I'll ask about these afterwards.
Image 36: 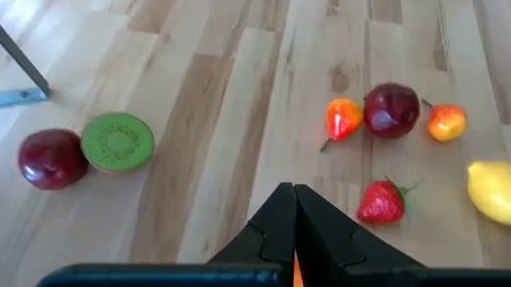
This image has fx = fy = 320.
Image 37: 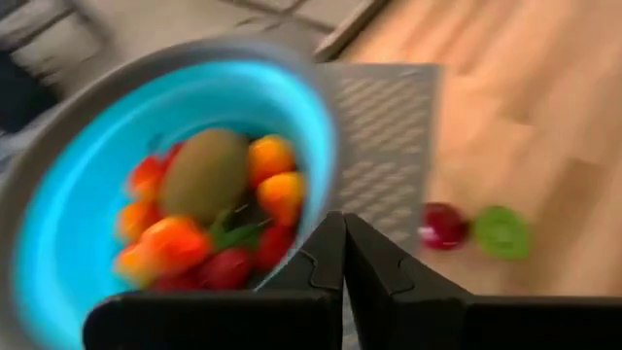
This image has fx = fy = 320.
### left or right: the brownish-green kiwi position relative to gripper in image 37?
left

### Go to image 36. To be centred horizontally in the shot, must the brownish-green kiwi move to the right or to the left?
right

